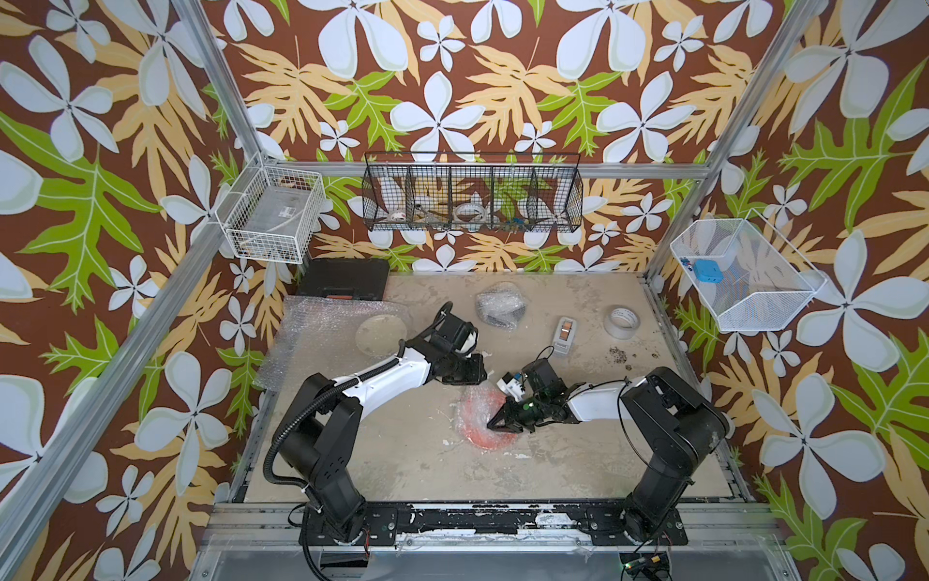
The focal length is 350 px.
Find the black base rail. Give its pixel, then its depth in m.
(459, 523), 0.765 m
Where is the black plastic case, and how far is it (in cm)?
(354, 278), 121.0 cm
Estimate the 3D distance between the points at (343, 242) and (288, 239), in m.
0.395
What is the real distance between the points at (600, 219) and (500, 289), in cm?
37.6
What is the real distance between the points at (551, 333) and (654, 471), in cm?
52.7
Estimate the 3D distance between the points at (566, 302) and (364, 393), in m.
0.816
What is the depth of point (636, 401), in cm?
51.2
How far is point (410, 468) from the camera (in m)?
0.836
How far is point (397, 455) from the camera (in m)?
0.855
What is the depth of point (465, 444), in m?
0.863
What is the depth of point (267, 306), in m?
1.008
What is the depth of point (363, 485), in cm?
81.4
